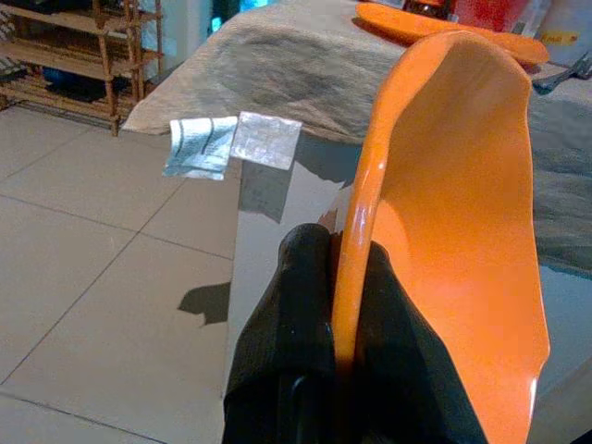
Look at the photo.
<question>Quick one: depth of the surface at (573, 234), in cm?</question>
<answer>About 42.8 centimetres.</answer>
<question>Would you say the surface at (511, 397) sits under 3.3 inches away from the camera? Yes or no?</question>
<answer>No.</answer>
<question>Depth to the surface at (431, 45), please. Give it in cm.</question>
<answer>About 8.8 centimetres.</answer>
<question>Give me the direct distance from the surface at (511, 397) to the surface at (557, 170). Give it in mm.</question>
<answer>About 291 millimetres.</answer>
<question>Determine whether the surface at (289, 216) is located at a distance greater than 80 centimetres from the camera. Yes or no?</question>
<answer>No.</answer>
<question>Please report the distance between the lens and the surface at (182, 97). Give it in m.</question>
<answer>About 0.378 metres.</answer>
